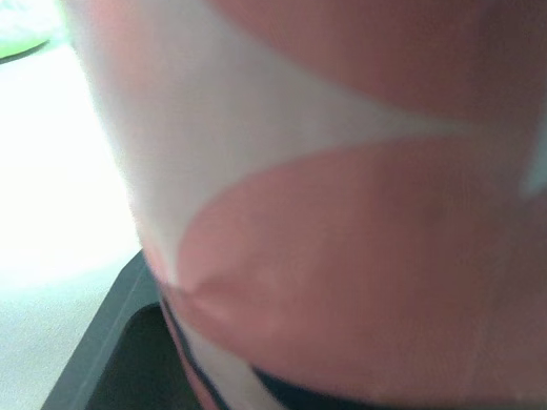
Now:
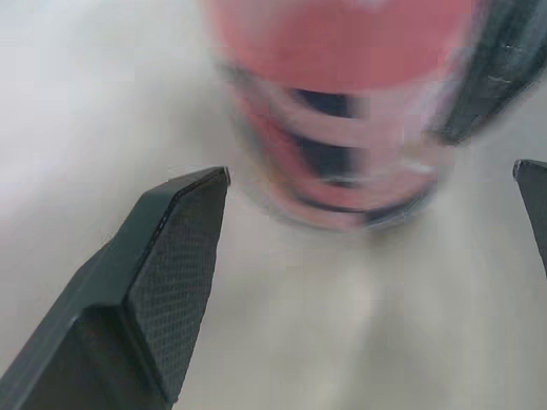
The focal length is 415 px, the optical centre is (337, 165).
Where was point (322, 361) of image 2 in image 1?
out of view
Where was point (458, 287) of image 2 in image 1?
out of view
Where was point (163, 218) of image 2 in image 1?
on the gripper
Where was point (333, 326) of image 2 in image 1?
out of view
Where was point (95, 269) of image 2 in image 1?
on the gripper
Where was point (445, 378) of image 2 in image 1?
out of view
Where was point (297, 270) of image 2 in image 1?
out of view
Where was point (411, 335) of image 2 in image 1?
out of view
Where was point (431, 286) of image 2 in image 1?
out of view
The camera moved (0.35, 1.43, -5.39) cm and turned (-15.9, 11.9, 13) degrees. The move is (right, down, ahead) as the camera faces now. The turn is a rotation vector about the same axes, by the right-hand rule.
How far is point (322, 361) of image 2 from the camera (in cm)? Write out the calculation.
Match in image 1: out of view, so can't triangulate
Depth by eye ≈ 10.7 cm
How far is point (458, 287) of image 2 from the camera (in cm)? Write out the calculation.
Match in image 1: out of view, so can't triangulate
Depth by eye ≈ 11.9 cm
